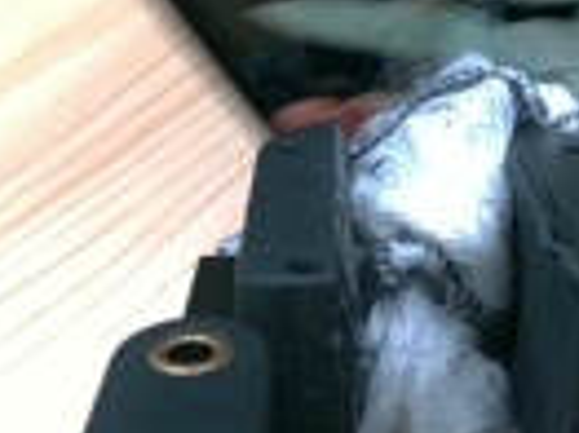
Tell me how far into the scene pixel (x=541, y=161) sits, measured from the camera. No need to be exact. Write numbers in words.
Nine centimetres
Find the distance between pixel (x=276, y=298) and the camera. No need to be exact. Write numbers in words.
Eight centimetres
Camera-to-pixel (x=183, y=342) range? No need to be exact. Write numbers in words.
Seven centimetres
distance camera pixel (x=254, y=324)
No need to be exact. Write numbers in words.
Eight centimetres
Estimate the camera's range to pixel (x=209, y=187). No need to be exact. Write numbers in words.
Seventeen centimetres
